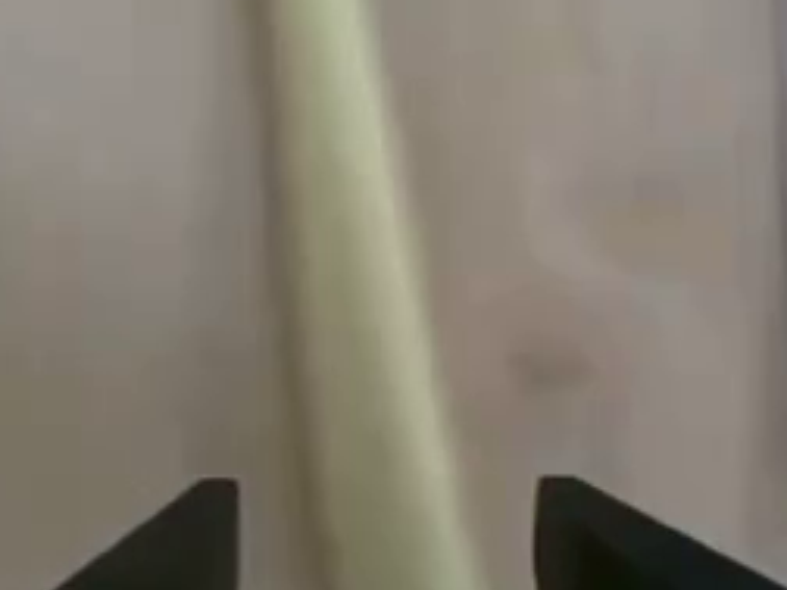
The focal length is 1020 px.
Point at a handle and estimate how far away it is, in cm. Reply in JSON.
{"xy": [376, 432], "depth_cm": 14.1}
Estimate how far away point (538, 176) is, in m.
0.154
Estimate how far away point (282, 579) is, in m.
0.144
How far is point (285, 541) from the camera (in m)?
0.144
